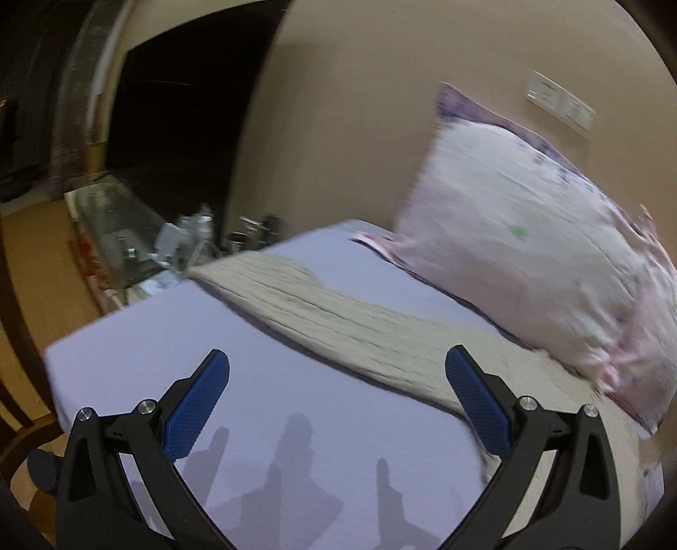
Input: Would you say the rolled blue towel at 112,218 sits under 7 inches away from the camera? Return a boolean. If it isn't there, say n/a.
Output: n/a
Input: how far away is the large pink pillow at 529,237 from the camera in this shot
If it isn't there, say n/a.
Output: 11.8 inches.
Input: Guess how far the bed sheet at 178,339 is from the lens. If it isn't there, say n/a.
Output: 6.8 inches.
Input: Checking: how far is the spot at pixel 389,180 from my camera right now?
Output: 21.5 inches.
